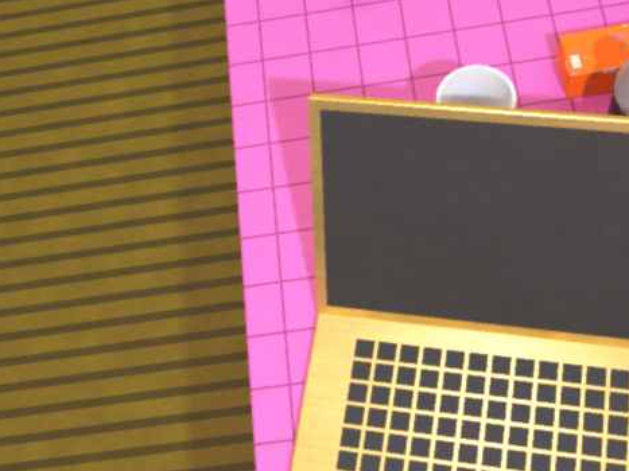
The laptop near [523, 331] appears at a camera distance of 0.83 m.
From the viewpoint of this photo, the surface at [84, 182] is 2.06 m away.
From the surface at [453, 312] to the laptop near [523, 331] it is 0.06 m.
